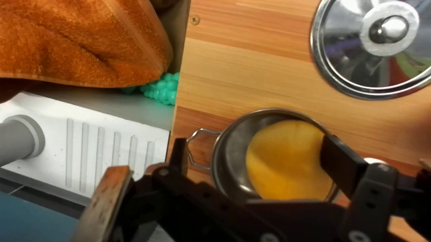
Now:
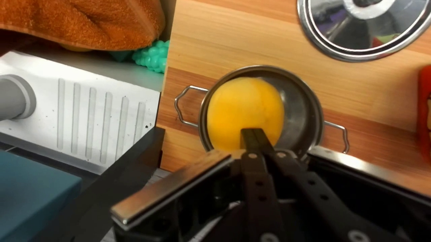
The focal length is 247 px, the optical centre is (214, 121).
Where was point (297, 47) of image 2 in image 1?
[311, 85]
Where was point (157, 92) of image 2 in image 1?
[167, 131]
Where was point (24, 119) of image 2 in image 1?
[33, 158]
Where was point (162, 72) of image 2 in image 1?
[171, 105]
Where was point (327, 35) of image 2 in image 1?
[343, 74]
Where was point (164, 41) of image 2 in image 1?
[173, 74]
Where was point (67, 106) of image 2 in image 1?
[75, 145]
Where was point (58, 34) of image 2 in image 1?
[67, 76]
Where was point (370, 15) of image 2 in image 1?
[390, 53]
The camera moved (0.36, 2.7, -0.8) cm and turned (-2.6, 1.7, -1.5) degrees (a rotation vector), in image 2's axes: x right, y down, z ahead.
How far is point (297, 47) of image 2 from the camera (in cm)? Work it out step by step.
Same point in image 1: (311, 85)
Lens distortion: small
Without the rotation = (311, 85) rotated by (2.6, -1.7, 1.5) degrees = (304, 76)
Disparity in y = 76 - 47 = 29 px
Pixels from centre = 76 - 121 = -45 px
Depth = (focal length * move down - pixels from centre * move ahead) / disparity = (247 * 2.7 - (-45) * (-0.8)) / 29 = (666.9 - 36) / 29 = 630.9 / 29 = 21.8 cm
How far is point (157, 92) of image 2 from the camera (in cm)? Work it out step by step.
Same point in image 1: (167, 131)
Lens distortion: small
Without the rotation = (167, 131) rotated by (2.6, -1.7, 1.5) degrees = (159, 118)
Disparity in y = 118 - 92 = 26 px
Pixels from centre = 118 - 121 = -3 px
Depth = (focal length * move down - pixels from centre * move ahead) / disparity = (247 * 2.7 - (-3) * (-0.8)) / 26 = (666.9 - 2.4) / 26 = 664.5 / 26 = 25.6 cm
